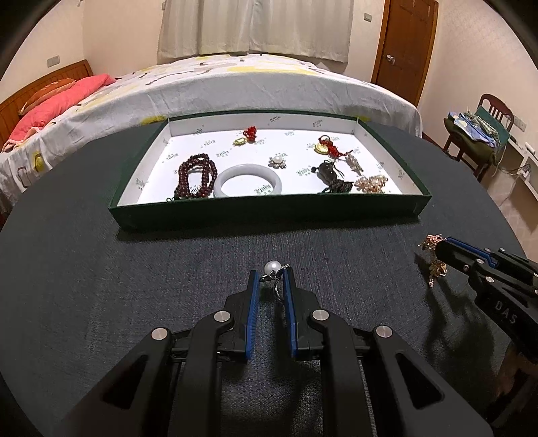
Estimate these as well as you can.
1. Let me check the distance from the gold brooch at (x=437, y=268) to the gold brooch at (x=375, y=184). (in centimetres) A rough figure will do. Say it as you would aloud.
Twelve centimetres
